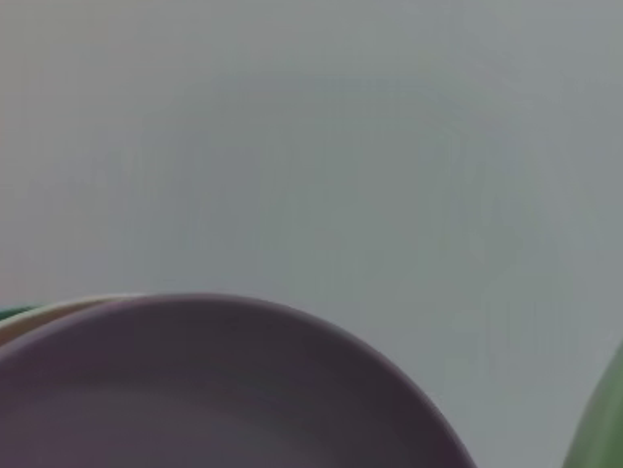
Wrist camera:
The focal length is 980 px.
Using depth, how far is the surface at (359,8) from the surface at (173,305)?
0.282 m

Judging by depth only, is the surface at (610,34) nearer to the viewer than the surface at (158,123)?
No

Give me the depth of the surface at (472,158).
0.503 m

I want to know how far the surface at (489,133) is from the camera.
0.508 m

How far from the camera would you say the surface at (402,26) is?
0.499 m

